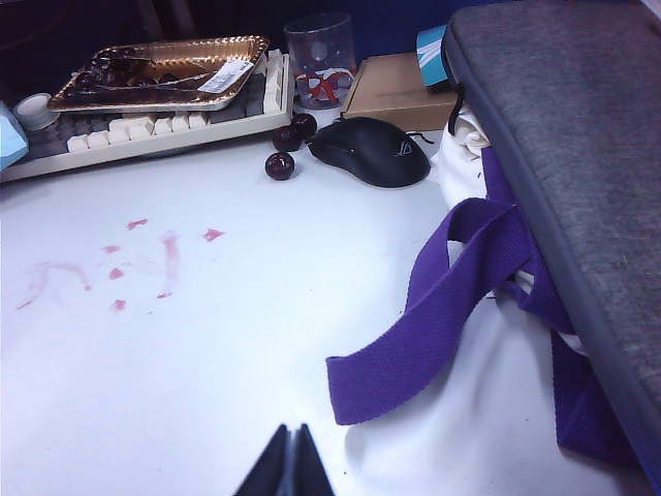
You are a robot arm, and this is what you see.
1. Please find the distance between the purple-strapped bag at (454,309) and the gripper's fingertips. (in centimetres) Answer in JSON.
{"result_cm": 13.6}
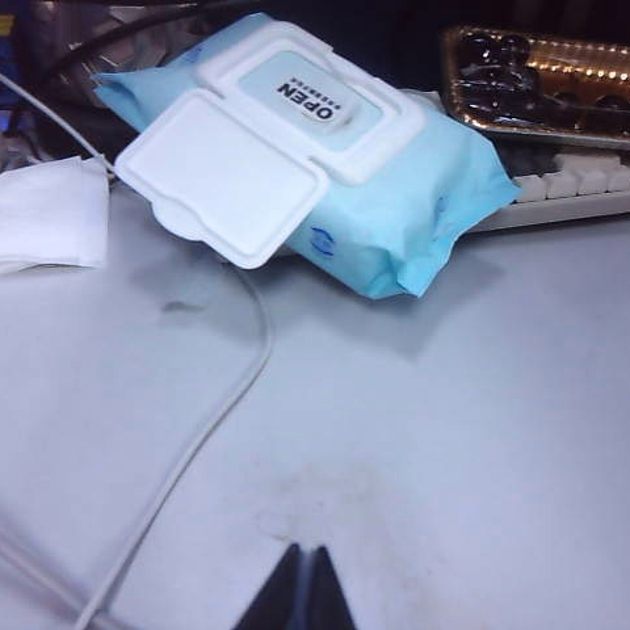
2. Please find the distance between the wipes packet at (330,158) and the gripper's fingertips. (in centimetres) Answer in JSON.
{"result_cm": 23.8}
